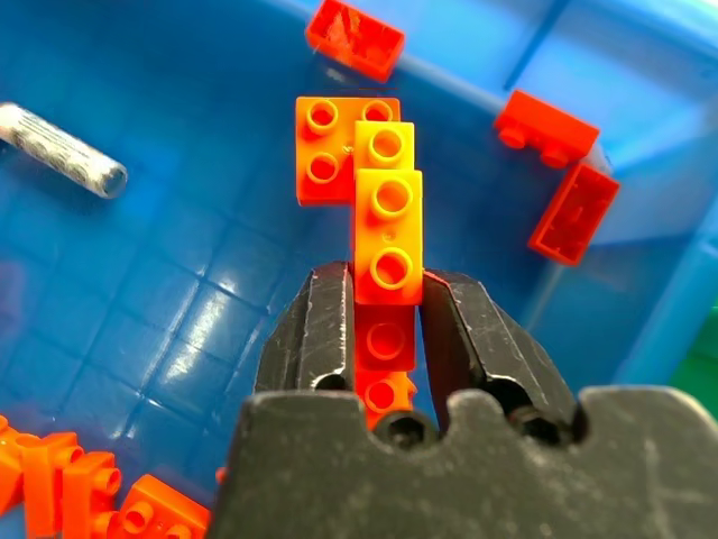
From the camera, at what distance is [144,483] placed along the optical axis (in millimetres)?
163

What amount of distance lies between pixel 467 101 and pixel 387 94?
0.031 metres

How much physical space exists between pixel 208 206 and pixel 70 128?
0.067 m

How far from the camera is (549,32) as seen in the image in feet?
0.519

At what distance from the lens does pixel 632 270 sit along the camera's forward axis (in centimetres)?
13.3

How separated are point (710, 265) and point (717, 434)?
7.7 centimetres

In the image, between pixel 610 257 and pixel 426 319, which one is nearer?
pixel 426 319

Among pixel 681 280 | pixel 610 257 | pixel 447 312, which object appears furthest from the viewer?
pixel 610 257

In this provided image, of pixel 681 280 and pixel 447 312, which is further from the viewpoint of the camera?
pixel 681 280

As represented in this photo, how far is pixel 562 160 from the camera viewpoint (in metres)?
0.159

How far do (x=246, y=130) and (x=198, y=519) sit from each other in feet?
0.483

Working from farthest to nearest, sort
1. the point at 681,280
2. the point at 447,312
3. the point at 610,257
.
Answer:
1. the point at 610,257
2. the point at 681,280
3. the point at 447,312

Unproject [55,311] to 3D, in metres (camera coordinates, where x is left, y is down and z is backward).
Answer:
(0.120, 0.017, -0.177)

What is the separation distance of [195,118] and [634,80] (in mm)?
163

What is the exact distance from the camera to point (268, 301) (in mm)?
174

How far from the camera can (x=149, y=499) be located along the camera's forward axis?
0.519 ft

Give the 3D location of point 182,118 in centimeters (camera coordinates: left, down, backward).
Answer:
(6.9, -6.1, -17.7)

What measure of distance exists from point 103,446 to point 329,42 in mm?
177

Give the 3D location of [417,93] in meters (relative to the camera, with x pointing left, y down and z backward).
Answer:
(-0.025, -0.068, -0.171)

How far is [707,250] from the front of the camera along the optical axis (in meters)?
0.111

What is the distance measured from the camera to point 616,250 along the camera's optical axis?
0.478ft

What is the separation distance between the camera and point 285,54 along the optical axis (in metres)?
0.175

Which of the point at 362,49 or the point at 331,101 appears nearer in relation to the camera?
the point at 331,101
